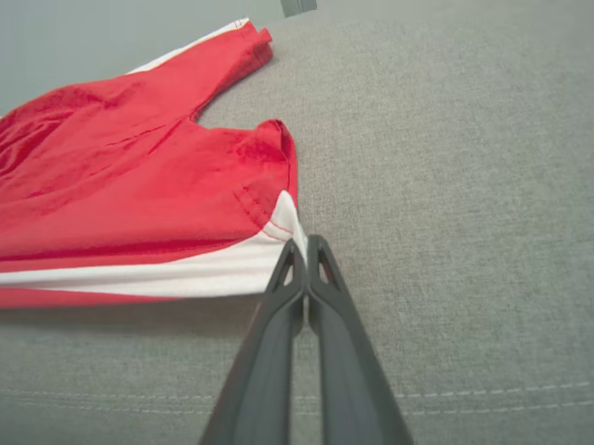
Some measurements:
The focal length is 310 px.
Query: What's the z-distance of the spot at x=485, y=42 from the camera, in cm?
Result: 22.3 centimetres.
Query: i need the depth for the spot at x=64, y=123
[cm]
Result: 29.9 centimetres.
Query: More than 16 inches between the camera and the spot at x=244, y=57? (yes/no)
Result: No.
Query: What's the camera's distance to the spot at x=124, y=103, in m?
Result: 0.297 metres.
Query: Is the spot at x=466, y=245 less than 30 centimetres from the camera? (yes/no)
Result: Yes.
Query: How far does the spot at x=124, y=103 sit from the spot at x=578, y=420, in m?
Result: 0.383 metres.
